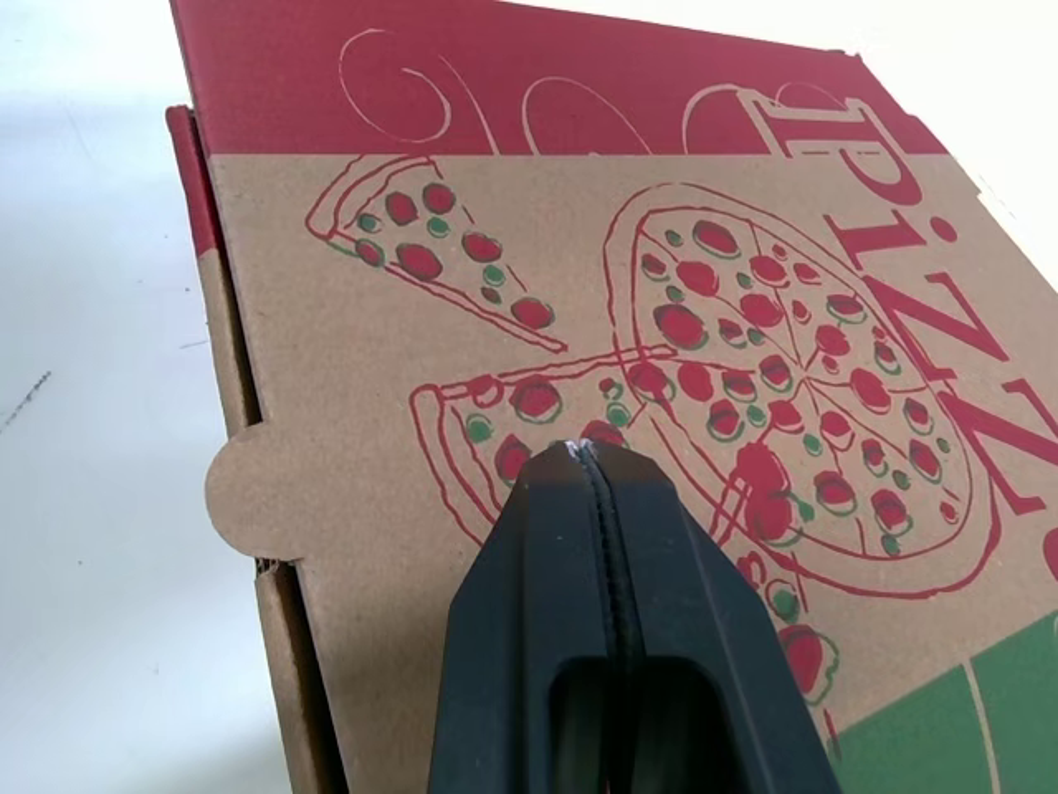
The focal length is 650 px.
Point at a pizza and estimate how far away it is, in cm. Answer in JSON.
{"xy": [795, 414], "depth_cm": 13.0}
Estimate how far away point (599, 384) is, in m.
0.118
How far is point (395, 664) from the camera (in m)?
0.086
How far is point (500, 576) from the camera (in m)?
0.072
